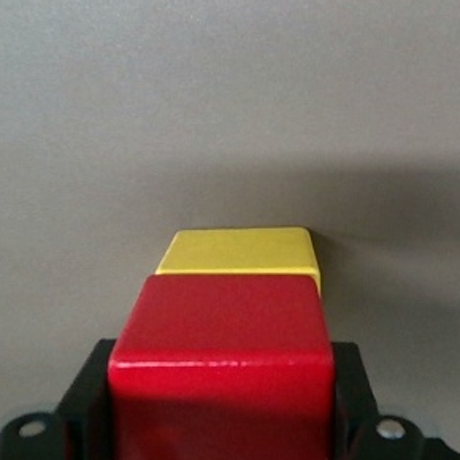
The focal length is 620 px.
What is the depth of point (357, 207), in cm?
23.1
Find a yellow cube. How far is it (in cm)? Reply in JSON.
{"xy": [245, 249], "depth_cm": 20.2}
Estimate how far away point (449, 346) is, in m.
0.24
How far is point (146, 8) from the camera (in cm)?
22.1
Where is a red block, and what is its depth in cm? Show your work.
Pixel: (222, 364)
Endpoints: (111, 394), (332, 394)
Apparent size = 332 - 111 = 221 px
Real size ≈ 4.7 cm
Depth = focal length × real size / apparent size = 620 × 4.7 / 221 = 13.2 cm
